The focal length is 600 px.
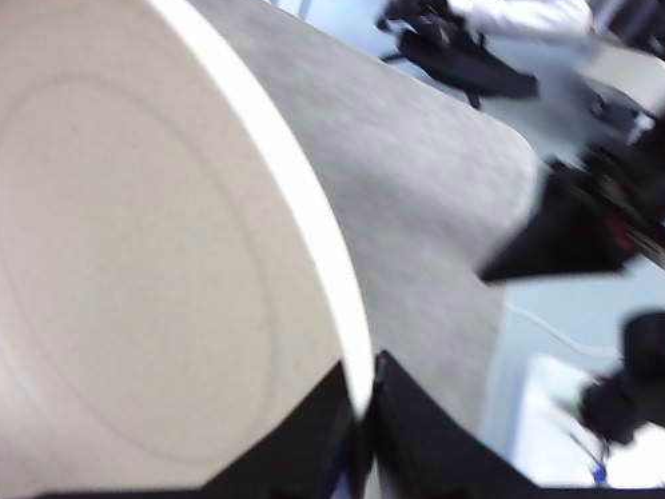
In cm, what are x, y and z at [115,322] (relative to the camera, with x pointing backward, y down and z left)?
(-18.4, 2.2, 6.4)

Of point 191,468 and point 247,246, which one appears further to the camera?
point 191,468

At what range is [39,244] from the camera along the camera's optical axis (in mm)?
191

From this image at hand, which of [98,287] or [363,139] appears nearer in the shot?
[98,287]

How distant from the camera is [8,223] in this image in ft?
0.639

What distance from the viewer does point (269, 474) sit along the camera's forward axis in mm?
83

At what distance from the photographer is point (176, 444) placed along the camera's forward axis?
182 mm

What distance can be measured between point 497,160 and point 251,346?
72.2 cm

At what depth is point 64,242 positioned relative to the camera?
0.185 m

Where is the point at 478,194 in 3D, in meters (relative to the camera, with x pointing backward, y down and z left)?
(-0.761, -0.071, -0.186)

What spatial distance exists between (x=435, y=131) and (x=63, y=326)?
680 millimetres

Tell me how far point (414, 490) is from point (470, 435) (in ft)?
0.050

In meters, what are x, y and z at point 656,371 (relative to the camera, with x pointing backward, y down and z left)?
(-0.493, 0.102, -0.269)

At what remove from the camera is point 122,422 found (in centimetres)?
19.4

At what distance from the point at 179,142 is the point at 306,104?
622 millimetres

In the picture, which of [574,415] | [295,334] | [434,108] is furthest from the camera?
[434,108]

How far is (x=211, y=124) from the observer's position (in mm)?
144

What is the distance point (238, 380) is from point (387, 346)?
41.8 cm

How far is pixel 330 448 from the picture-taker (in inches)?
3.52

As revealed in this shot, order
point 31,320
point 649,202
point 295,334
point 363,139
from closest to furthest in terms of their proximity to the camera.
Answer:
point 295,334 → point 31,320 → point 649,202 → point 363,139

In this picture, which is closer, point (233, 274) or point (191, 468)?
point (233, 274)

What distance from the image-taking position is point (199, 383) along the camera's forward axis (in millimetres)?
171

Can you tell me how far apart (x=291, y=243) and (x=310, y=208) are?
0.037 meters
